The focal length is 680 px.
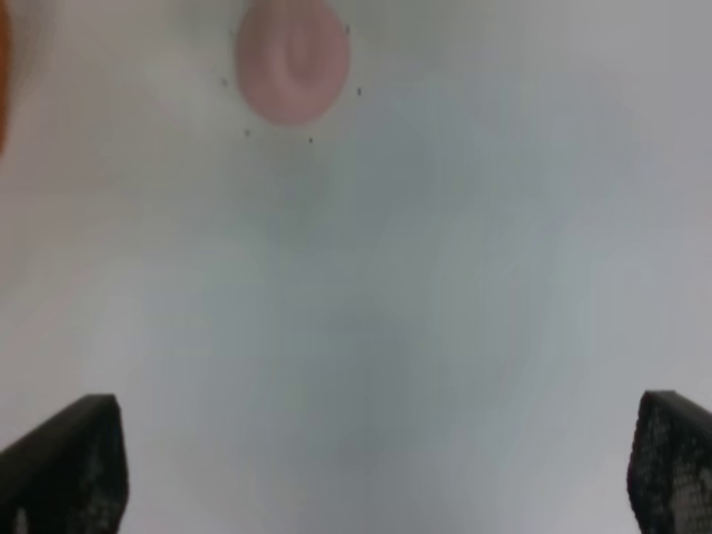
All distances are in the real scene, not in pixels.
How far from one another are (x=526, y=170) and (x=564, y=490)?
0.169m

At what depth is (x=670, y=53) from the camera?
0.372m

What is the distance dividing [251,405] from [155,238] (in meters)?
0.105

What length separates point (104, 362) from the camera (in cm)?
36.6

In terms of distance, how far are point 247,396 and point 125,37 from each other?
21.3cm

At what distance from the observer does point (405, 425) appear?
14.17 inches

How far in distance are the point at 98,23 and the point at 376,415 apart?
0.883 ft

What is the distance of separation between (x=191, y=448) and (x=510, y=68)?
0.874 ft

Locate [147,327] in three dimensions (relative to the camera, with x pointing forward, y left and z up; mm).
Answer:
(365, 113, -32)

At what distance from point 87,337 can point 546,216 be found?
255 mm

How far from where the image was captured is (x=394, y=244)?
0.364 m

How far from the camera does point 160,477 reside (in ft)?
1.182

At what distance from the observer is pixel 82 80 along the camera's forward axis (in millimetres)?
383

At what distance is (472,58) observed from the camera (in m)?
0.376

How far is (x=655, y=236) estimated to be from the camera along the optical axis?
36.2 centimetres

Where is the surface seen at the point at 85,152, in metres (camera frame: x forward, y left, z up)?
(0.378, 0.151, 0.064)

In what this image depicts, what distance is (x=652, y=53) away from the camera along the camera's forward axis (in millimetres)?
372

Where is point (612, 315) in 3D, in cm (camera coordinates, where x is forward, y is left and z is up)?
(36.0, -13.4, -2.5)
